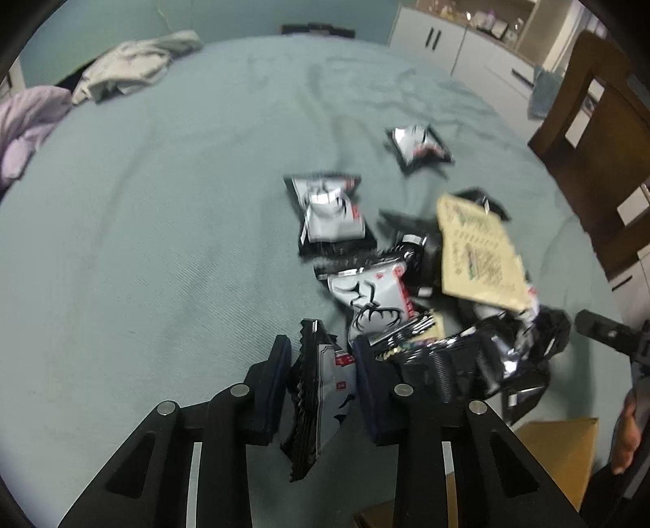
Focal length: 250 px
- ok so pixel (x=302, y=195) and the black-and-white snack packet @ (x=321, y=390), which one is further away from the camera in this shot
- Pixel (x=302, y=195).
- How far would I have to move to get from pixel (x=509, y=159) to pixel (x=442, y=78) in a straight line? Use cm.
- 33.6 cm.
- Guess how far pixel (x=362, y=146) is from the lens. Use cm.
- 21.8 cm.
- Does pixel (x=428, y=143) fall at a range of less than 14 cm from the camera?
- No.
